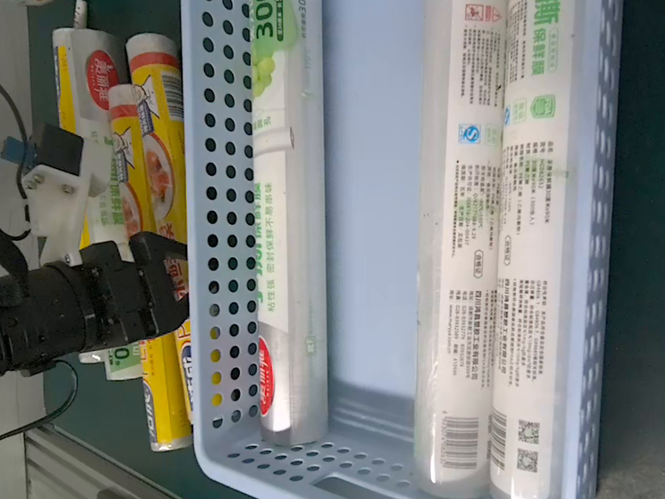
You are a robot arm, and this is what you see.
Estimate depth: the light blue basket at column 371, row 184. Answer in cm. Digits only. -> 36.0
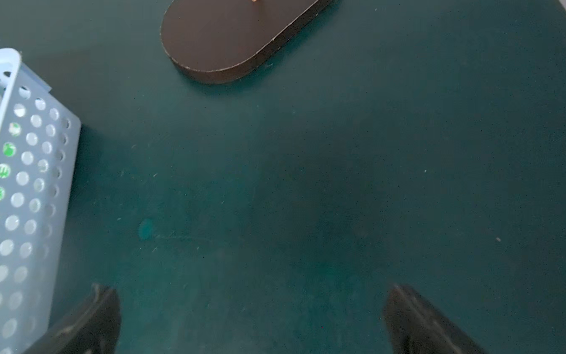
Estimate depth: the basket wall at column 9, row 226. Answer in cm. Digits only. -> 17.0
